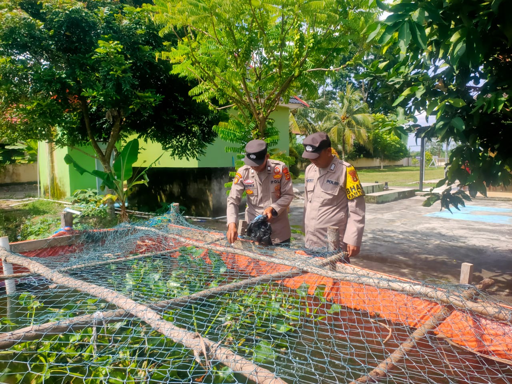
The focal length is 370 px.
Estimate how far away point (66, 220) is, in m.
4.656
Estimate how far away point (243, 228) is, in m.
3.312
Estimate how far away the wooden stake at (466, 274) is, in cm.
230.9
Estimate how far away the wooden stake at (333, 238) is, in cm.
287.5
